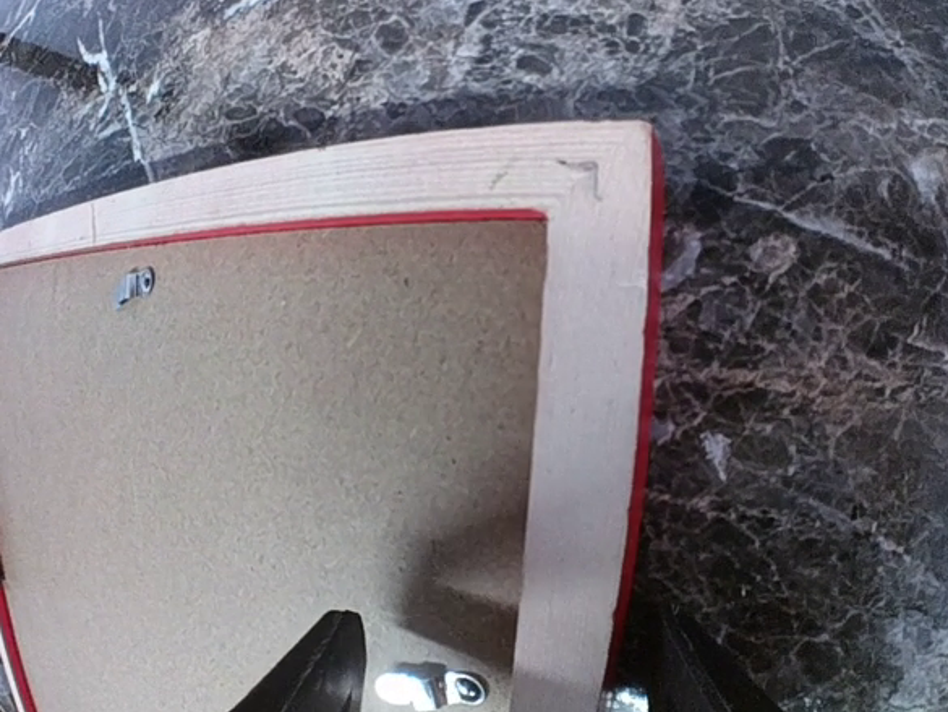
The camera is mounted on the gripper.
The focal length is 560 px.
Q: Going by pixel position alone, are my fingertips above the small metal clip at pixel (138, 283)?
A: no
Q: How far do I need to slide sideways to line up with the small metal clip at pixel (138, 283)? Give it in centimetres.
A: left by 10.8 cm
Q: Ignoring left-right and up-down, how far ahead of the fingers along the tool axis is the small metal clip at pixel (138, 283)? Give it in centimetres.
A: about 7.2 cm
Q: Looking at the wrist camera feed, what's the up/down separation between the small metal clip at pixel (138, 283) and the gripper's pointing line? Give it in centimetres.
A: up by 4.7 cm
